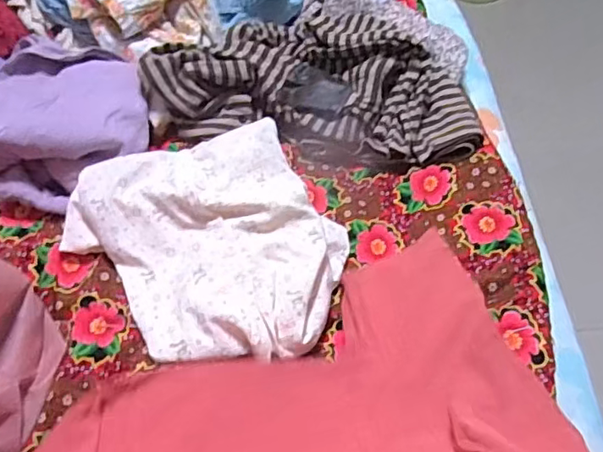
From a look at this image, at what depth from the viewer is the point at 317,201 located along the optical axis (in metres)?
0.74

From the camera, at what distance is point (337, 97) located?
78.3cm

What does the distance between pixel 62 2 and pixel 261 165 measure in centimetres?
41.3

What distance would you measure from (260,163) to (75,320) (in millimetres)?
278

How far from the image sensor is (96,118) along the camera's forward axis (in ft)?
2.33

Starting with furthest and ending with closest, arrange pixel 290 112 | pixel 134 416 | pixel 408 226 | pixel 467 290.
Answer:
pixel 290 112 → pixel 408 226 → pixel 467 290 → pixel 134 416

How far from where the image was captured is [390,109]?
0.79 m

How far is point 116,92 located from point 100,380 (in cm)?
37.8

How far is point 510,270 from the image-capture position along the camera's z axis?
638mm

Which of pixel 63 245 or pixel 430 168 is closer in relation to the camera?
pixel 63 245

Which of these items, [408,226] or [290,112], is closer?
[408,226]

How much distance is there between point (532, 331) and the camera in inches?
23.52

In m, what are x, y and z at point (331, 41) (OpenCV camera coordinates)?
(0.044, -0.267, 0.815)

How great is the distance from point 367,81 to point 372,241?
0.23 metres

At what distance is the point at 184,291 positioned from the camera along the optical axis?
615 mm

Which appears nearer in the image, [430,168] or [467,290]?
[467,290]

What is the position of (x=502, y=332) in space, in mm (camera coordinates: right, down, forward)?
(215, 114, 601)

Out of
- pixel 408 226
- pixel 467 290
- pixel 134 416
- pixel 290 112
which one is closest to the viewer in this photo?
pixel 134 416

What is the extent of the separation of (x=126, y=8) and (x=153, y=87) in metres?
0.13

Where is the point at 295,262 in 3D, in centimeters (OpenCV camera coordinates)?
(-0.7, 4.1, 62.7)

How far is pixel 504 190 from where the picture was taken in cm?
70.1

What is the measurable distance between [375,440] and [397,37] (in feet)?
1.72

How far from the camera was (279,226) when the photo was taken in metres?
0.65
